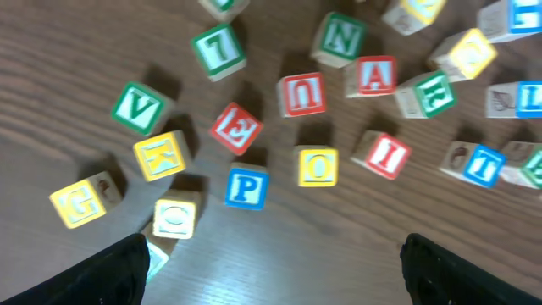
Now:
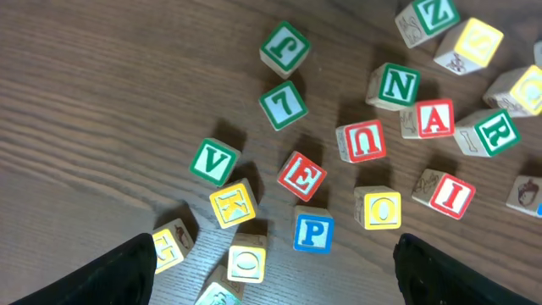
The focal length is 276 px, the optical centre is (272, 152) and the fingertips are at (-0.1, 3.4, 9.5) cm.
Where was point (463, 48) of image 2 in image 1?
[410, 4]
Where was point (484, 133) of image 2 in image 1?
[422, 94]
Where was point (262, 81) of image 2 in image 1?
[200, 25]
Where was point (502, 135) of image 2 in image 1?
[439, 97]
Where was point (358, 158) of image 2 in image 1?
[296, 112]
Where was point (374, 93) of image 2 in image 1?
[318, 45]
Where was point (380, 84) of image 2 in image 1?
[322, 35]
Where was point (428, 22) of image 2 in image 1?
out of view
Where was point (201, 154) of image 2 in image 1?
[125, 99]
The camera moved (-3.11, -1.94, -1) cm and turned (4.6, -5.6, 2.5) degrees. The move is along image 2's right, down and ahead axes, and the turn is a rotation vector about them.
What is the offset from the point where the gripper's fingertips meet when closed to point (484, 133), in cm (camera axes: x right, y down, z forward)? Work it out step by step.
Same point in image 1: (422, 94)
Lens distortion: small
Without the rotation = (422, 94) rotated by (-4.6, 5.6, -2.5) degrees = (454, 107)
Shift in x = 454 − 484 = -30 px
Pixels from centre = 454 − 272 = 182 px
Depth = (focal length × move right − pixels from centre × move ahead) ÷ shift = (276 × (-3.11) − 182 × (-1)) ÷ (-30) = (-858.36 − (-182)) ÷ (-30) = -676.36 ÷ (-30) = 22.5 cm
Right of the camera ≈ 17.5 cm
Down from the camera ≈ -1.6 cm
From the fingertips = (right, down, depth) − fingertips = (17.5, -1.6, 22.5) − (-0.1, 3.4, 9.5) = (17.6, -5.0, 13.0) cm
If I closed now, would that point be between the fingertips? no
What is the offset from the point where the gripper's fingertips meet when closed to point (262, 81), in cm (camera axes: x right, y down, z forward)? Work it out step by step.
Same point in image 1: (200, 25)
Lens distortion: small
Without the rotation = (200, 25) rotated by (-4.6, 5.6, -2.5) degrees = (225, 56)
Shift in x = 225 − 262 = -37 px
Pixels from centre = 225 − 272 = -47 px
Depth = (focal length × move right − pixels from centre × move ahead) ÷ shift = (276 × (-3.11) − (-47) × (-1)) ÷ (-37) = (-858.36 − 47) ÷ (-37) = -905.36 ÷ (-37) = 24.5 cm
Right of the camera = (x − centre x) × depth ÷ focal length = (262 − 272) × 24.5 ÷ 276 = -0.9 cm
Down from the camera = (y − centre y) × depth ÷ focal length = (81 − 152) × 24.5 ÷ 276 = -6.3 cm
From the fingertips = (right, down, depth) − fingertips = (-0.9, -6.3, 24.5) − (-0.1, 3.4, 9.5) = (-0.8, -9.7, 15.0) cm
If I closed now, would that point be between the fingertips? no
